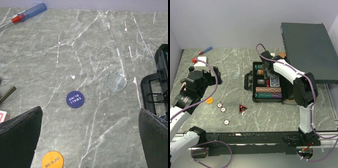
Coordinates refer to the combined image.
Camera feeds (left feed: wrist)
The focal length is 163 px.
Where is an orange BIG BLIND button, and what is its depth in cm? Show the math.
Position in the image: (52, 162)
Opposite edges: (41, 162), (63, 162)
Size in the image = 63 - 41 = 22 px
Physical size: about 5.0 cm
Distance = focal length * physical size / size in the image = 163 * 5.0 / 22 = 37.0 cm
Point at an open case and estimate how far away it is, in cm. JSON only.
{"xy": [164, 48], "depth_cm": 47.4}
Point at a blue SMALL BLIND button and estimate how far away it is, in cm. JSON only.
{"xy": [75, 99], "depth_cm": 43.1}
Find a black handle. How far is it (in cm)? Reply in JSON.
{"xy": [150, 94], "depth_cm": 43.6}
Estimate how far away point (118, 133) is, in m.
0.409
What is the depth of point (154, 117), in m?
0.115
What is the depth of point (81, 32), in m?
0.527
